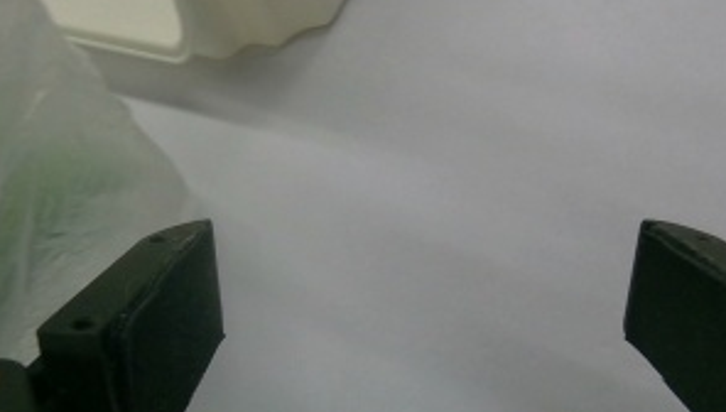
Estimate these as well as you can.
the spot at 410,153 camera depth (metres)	0.180
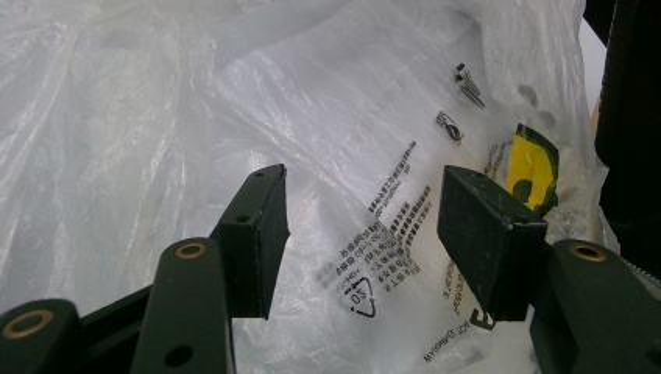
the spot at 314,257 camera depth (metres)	0.141
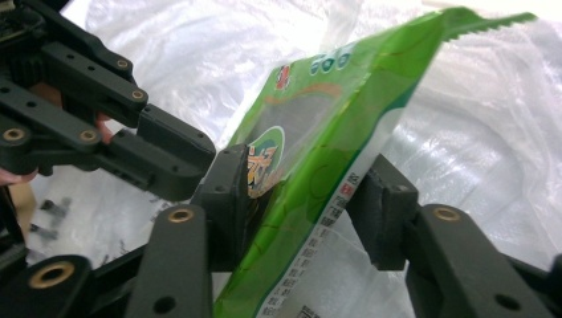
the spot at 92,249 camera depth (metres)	0.203
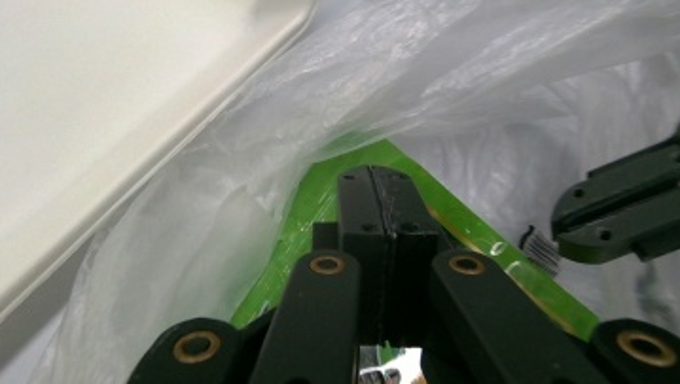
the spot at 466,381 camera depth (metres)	0.066
